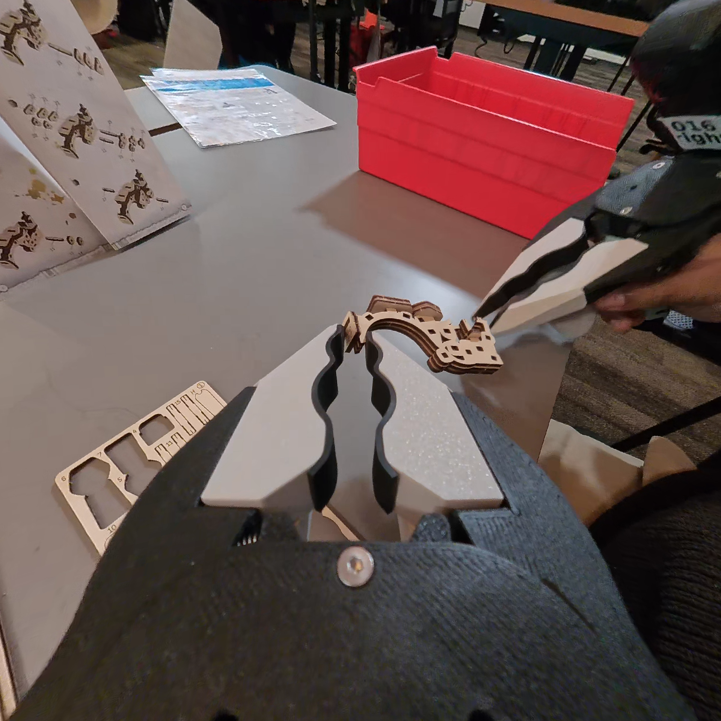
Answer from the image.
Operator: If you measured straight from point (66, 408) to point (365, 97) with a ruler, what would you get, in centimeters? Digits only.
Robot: 41.1
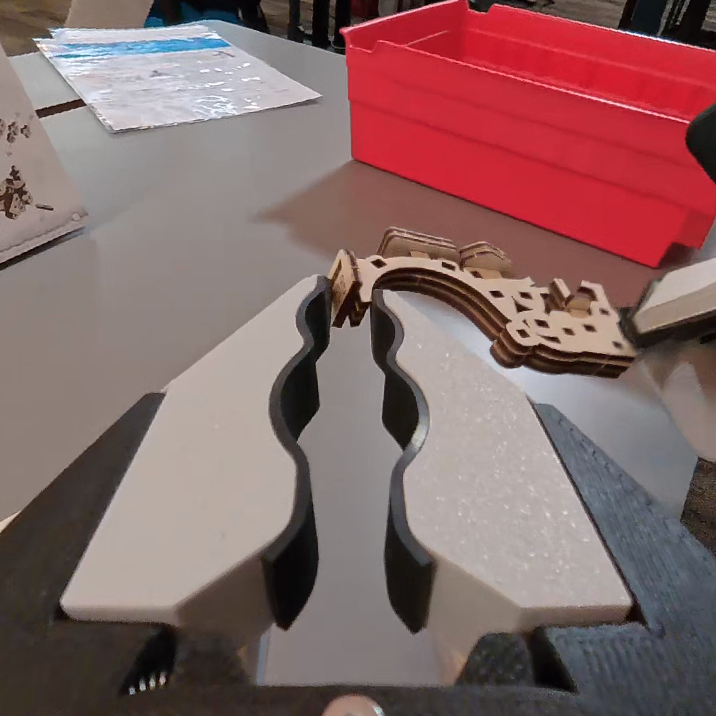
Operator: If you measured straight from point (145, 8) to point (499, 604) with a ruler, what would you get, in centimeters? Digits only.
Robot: 290.9
